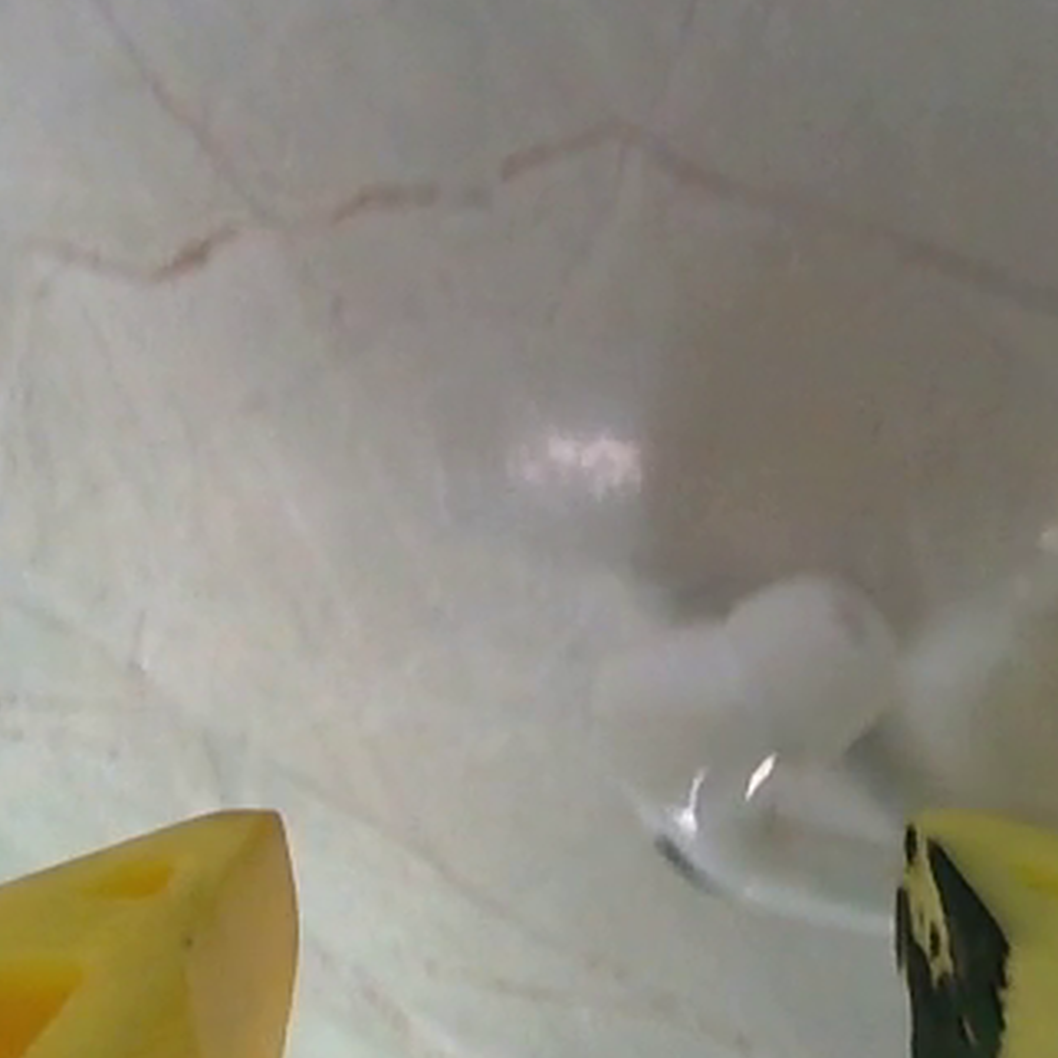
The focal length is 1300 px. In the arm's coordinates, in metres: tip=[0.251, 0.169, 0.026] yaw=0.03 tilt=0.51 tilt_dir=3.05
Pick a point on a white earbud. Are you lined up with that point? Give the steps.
White earbud: pixel (780, 685)
Where the gripper would land: (701, 732)
Offset right in the picture: about 0.006 m
Offset up in the picture: about 0.007 m
Picture right, in the arm's axes = (cos(yaw), sin(yaw)) = (cos(0.03), sin(0.03)) = (1.000, 0.030)
Picture up, in the arm's axes = (-sin(yaw), cos(yaw)) = (-0.030, 1.000)
Move = offset right * picture right + offset up * picture up = 0.006 * (1.000, 0.030) + 0.007 * (-0.030, 1.000) = (0.006, 0.007) m
New position = tip + move = (0.251, 0.169) + (0.006, 0.007) = (0.257, 0.176) m
Length of the move = sqrt(0.006^2 + 0.007^2) = 0.009 m
Lined up (within 0.02 m)? 0.009 < 0.02, so yes
